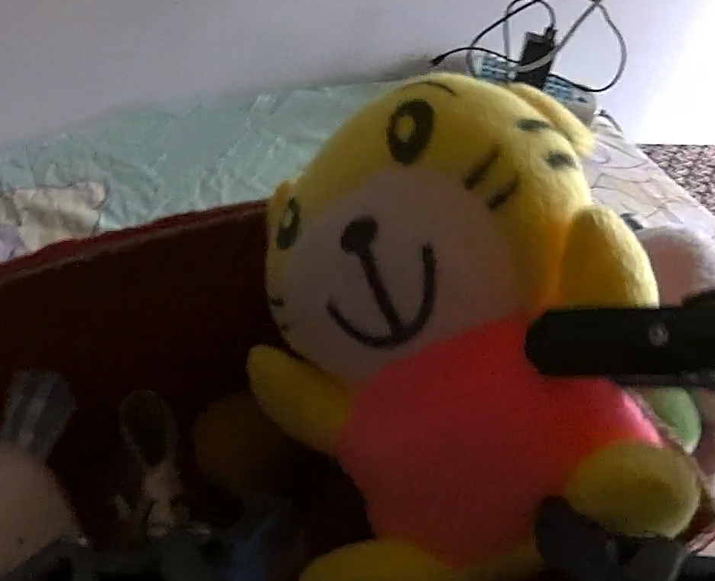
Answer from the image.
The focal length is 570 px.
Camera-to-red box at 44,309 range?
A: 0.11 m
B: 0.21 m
B

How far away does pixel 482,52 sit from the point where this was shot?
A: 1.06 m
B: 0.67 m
B

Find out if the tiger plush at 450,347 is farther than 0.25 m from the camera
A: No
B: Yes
A

